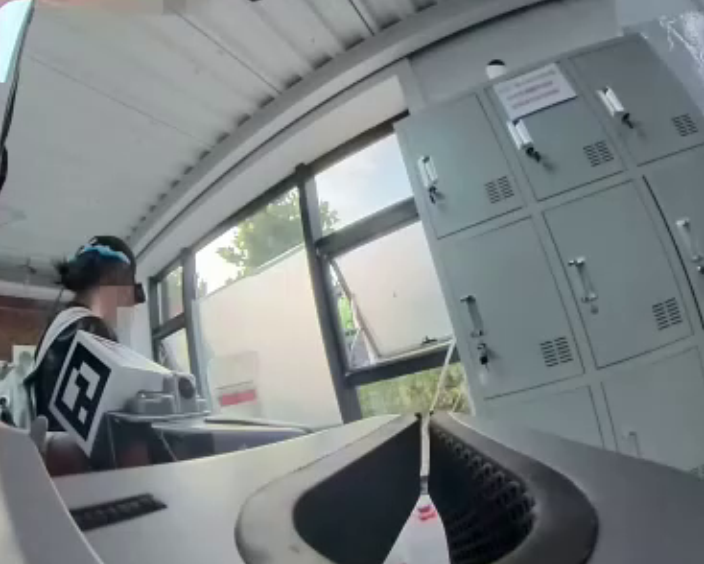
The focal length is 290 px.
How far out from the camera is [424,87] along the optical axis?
4.491ft

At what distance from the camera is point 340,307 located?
6.409ft

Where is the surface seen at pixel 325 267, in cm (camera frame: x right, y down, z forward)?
(-18.0, -9.5, 197.6)

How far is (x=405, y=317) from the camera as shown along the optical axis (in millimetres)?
1739

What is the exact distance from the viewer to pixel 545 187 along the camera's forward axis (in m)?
0.608

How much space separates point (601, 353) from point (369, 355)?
4.819ft

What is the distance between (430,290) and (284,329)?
1.127 m

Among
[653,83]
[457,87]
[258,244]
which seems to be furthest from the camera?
[258,244]

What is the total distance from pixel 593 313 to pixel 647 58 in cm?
82.2

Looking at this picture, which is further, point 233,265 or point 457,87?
point 233,265

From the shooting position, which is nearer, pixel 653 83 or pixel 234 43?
pixel 653 83

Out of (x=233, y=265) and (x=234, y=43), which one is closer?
(x=234, y=43)

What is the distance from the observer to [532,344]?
0.597 m

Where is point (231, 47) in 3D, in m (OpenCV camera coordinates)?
(-0.780, -1.322, 1.420)

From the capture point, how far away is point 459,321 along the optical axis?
0.710m

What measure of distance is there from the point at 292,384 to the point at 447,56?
234.4cm

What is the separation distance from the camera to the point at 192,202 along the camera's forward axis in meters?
2.497

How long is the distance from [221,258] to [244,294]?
0.525 m

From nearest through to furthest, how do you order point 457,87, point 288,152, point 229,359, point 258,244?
point 457,87
point 229,359
point 288,152
point 258,244

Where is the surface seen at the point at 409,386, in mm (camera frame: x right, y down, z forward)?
(316, 616, 1630)

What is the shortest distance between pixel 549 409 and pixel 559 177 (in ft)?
1.960

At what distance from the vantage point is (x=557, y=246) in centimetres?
58.2

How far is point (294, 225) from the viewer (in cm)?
223.2
